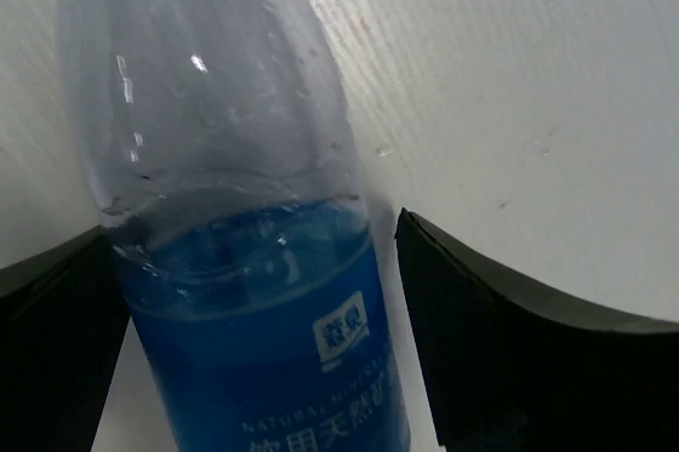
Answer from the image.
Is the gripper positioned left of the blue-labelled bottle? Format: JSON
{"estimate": false}

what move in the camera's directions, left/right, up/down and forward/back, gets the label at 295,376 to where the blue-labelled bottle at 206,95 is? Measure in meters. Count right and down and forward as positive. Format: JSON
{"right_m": -0.026, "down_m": -0.065, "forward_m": 0.041}

